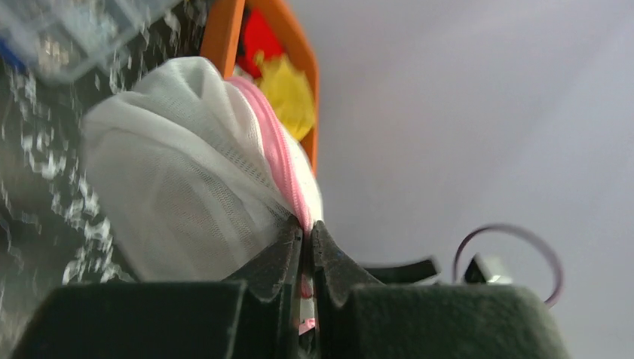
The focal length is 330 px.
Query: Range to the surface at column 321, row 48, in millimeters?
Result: 800
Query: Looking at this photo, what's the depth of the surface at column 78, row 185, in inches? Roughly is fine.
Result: 14
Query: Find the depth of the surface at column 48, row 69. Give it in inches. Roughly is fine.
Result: 12
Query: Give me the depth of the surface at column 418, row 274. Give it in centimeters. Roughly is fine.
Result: 38
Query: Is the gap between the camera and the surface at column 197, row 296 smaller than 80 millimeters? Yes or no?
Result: yes
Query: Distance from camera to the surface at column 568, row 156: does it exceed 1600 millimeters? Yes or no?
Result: no
